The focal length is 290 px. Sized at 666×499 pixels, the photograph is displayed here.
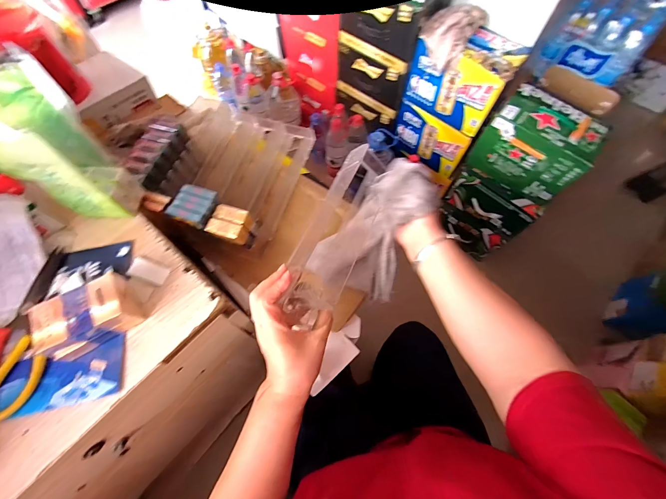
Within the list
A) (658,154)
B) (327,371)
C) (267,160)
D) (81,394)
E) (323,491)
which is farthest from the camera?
(658,154)

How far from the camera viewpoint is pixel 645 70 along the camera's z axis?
1.75 meters

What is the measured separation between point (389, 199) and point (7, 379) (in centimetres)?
50.7

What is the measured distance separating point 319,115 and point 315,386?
1.16 metres

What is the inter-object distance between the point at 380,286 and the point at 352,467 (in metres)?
0.25

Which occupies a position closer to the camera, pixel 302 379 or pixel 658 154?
pixel 302 379

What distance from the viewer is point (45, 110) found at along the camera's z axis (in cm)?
36.6

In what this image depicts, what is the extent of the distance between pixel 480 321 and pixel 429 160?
929 mm

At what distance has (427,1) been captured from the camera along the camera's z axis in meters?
0.79

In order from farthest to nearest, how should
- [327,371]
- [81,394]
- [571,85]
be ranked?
[571,85]
[327,371]
[81,394]

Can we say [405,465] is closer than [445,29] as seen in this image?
Yes

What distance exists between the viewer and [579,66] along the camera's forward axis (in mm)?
1006

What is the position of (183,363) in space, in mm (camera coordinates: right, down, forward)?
(-203, 154, 398)

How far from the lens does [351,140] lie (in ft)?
4.03

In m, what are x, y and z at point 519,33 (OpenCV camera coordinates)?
(0.559, -0.649, 0.881)

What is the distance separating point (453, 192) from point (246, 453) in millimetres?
1044

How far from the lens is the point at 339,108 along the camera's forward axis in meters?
1.19

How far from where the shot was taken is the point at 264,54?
51.77 inches

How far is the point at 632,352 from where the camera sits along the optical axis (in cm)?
85.9

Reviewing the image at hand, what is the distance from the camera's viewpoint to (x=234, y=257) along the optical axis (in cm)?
51.7

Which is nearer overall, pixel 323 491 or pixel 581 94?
pixel 323 491

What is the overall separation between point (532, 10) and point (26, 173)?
47.21 inches

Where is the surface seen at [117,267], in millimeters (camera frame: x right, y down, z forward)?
(-290, 25, 395)
